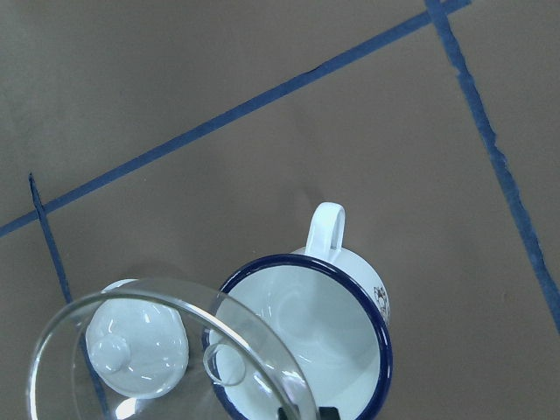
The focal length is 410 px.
[request] How far does the camera sit from the spot at (57,336) in cm? Leave out the unit.
[reply] 27.1
[request] Find which of the spot at (404,249) and the spot at (139,110) lies farther from the camera.
[reply] spot at (139,110)
[request] Check: the spot at (451,91) nearer than 10 cm to camera? (yes/no)
[reply] No.
[request] Length of the straight line joining the spot at (424,94) and the spot at (539,382) in cm? Leave out the unit.
[reply] 21.6
[request] i need the depth for the spot at (539,382)
[cm] Leave out the unit.
[reply] 27.8
[request] Quick one: depth of the spot at (424,94) in cm? Leave out the unit.
[reply] 29.0
[request] Please report the distance between the lens and the spot at (300,237). [cm] Leave out the unit.
[reply] 32.4
